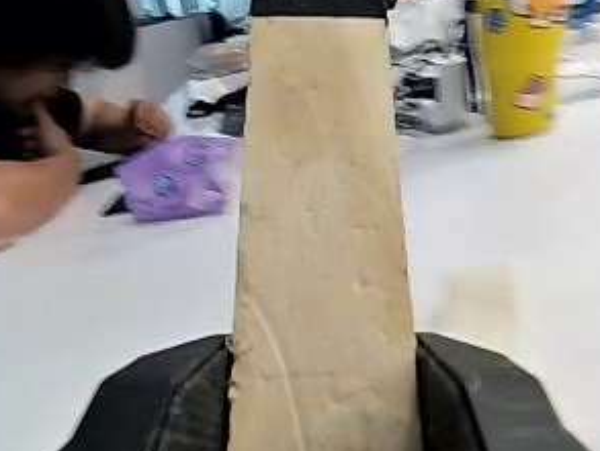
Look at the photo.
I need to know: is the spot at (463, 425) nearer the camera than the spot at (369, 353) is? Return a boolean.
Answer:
True
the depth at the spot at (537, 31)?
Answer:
621 millimetres.
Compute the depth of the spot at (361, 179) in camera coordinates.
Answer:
98 millimetres.
